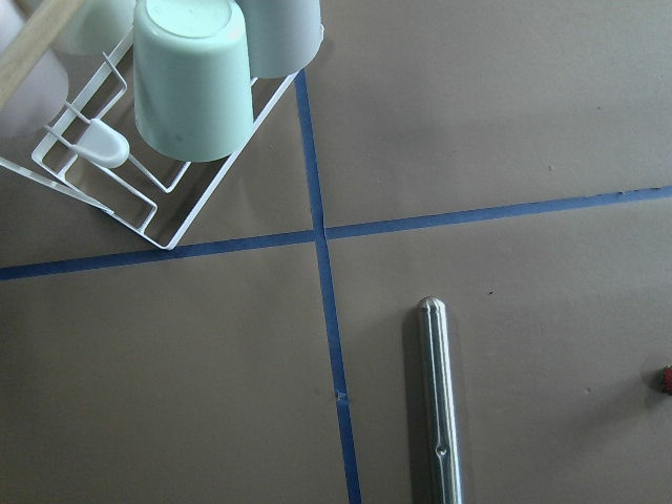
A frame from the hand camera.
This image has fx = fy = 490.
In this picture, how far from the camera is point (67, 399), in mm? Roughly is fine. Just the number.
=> 382
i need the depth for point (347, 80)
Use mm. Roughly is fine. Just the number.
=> 417
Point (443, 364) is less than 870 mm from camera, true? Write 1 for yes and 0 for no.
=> 1
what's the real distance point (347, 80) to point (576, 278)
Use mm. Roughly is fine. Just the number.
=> 259
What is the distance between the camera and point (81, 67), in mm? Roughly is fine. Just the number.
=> 403
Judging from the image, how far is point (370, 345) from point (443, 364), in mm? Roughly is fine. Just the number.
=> 60
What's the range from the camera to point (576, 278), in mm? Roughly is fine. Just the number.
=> 415
